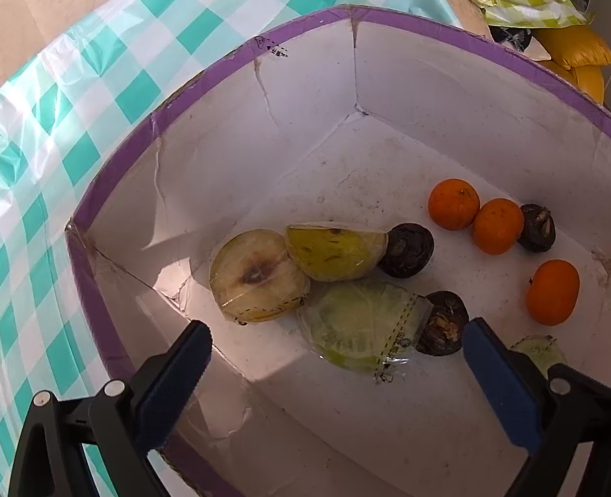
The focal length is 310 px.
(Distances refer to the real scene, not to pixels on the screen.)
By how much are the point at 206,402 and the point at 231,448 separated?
0.03 meters

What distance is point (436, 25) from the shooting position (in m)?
0.15

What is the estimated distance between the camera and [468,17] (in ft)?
1.61

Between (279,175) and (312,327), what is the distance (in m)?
0.13

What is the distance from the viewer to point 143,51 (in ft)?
0.99

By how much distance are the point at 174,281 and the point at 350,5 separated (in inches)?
9.40

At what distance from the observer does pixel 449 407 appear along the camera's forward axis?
16.0cm

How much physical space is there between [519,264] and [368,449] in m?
0.17

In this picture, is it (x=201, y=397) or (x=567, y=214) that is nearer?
(x=201, y=397)

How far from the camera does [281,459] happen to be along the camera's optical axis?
119mm

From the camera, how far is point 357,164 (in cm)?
24.3

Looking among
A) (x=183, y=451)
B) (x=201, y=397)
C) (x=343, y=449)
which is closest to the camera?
(x=183, y=451)

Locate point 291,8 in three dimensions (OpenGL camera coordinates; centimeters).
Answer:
(-2.2, 24.5, -24.4)

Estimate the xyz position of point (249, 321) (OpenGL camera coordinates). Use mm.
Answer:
(-33, -43, -175)

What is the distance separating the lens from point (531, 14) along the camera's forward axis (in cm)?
49.0

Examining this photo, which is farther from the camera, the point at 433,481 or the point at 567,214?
the point at 567,214

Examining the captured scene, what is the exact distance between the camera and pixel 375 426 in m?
0.16

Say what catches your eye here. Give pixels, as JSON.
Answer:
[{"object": "teal-and-white checked tablecloth", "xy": [42, 149]}]
